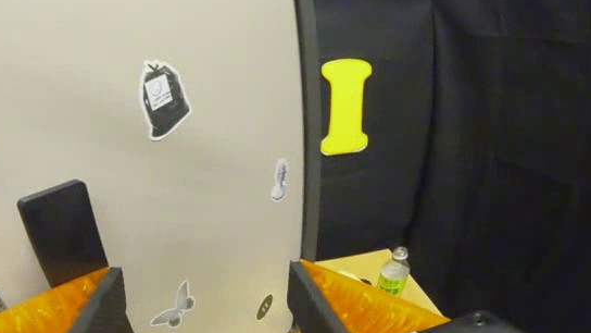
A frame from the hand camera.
The camera is separated from the spot at pixel <424, 124> by 116 centimeters.
The small green bottle near <392, 271> sits 68 centimeters from the camera.
The direct distance between the small green bottle near <392, 271> and the dark vertical strip near <306, 64> works out to 51 centimeters.
The estimated depth of the dark vertical strip near <306, 64> from the camera is 39 centimeters.
From the camera's viewpoint, the closer of the spot at pixel <447, 120> and the spot at pixel <300, 65> is the spot at pixel <300, 65>.
The 3D distance between the spot at pixel <300, 65> and the spot at pixel <474, 71> comes to 83 centimeters.
